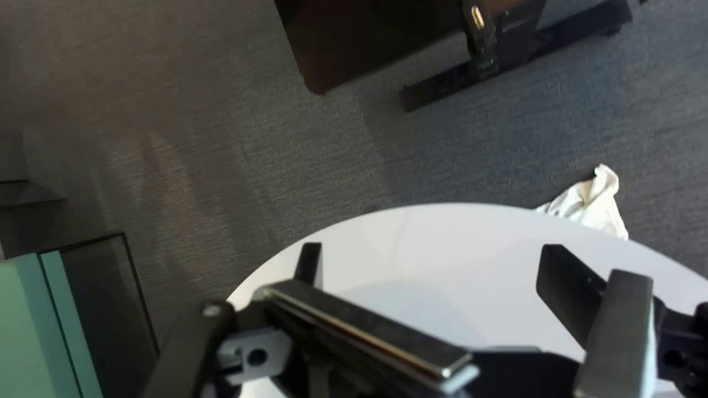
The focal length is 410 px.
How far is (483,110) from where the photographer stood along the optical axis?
1196mm

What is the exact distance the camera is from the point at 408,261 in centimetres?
55.6

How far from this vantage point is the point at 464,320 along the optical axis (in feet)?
1.773

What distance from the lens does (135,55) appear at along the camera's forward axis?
1558 mm

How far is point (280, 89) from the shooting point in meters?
1.384

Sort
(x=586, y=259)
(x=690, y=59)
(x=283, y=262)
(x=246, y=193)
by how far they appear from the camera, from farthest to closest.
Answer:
(x=246, y=193) > (x=690, y=59) > (x=283, y=262) > (x=586, y=259)

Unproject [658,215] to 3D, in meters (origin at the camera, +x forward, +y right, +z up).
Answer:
(1.093, 0.816, -0.038)

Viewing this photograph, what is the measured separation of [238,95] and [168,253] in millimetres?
701

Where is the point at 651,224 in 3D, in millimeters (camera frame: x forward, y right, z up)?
(1100, 802, -61)

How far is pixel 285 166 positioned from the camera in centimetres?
141.5

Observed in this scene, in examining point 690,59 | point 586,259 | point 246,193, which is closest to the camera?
point 586,259

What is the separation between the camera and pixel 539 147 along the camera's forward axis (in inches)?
45.79

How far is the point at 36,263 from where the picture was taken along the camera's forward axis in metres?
1.390

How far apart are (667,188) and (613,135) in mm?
196

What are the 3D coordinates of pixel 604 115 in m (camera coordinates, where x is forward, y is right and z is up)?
(1.104, 0.677, 0.234)

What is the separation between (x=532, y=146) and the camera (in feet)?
3.831

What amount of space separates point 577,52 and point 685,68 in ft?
0.840

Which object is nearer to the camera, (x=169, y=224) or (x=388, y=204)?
(x=388, y=204)

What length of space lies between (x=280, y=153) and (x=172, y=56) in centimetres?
56.6

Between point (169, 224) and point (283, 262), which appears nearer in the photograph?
point (283, 262)

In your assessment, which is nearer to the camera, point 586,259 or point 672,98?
point 586,259

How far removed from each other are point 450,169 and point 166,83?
3.598ft

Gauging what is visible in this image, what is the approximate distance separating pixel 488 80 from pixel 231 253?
3.524ft
